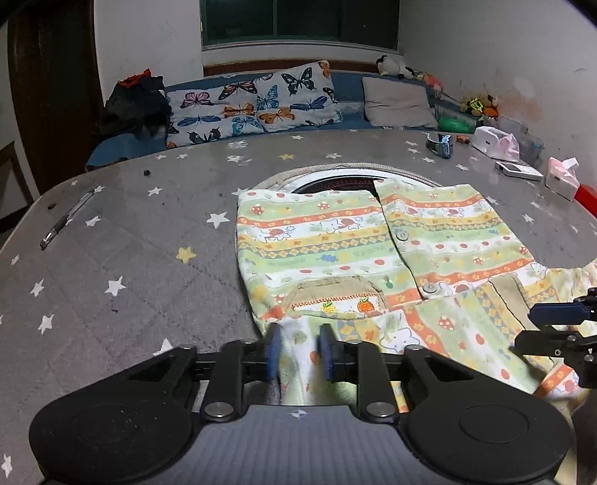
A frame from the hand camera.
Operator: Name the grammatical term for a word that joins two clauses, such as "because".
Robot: A word that joins two clauses is called a conjunction.
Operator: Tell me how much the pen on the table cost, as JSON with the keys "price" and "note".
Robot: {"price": null, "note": "The photo can't show what the pen cost."}
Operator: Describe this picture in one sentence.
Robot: A black gripper reaches toward a colourful striped child's garment lying on a grey table with a star pattern, with cushions on a blue seat behind it.
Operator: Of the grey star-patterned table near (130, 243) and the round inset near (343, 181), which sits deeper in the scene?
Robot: The round inset.
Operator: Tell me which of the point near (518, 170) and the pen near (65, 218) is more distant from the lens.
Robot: The point near (518, 170).
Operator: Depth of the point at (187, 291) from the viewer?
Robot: Approx. 0.213 meters.
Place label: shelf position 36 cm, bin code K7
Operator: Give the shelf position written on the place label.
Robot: 36 cm
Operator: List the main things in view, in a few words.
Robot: Garment, table, pen, cushions, tissue packs, soft toys, gripper
